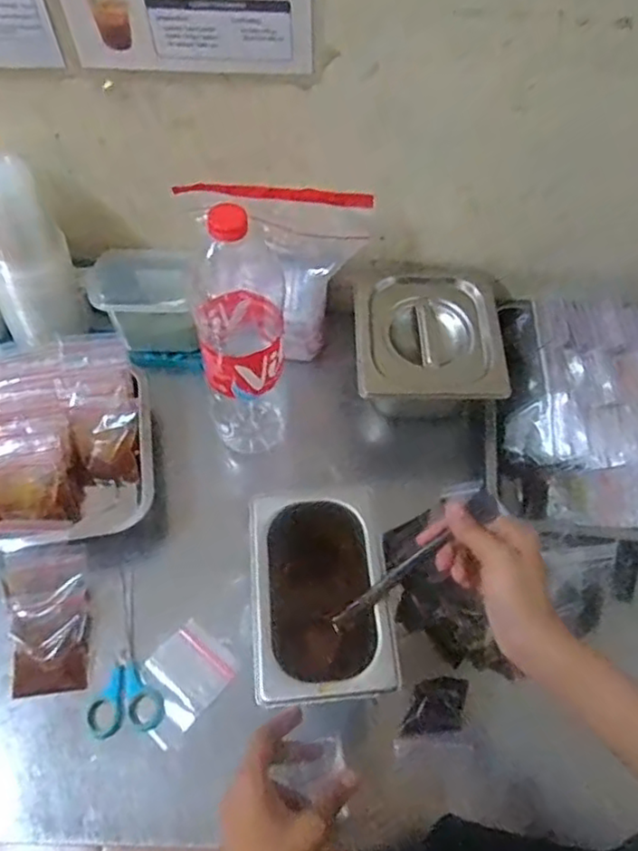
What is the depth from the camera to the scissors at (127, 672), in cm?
62.9
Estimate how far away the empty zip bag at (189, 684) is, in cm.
61.9
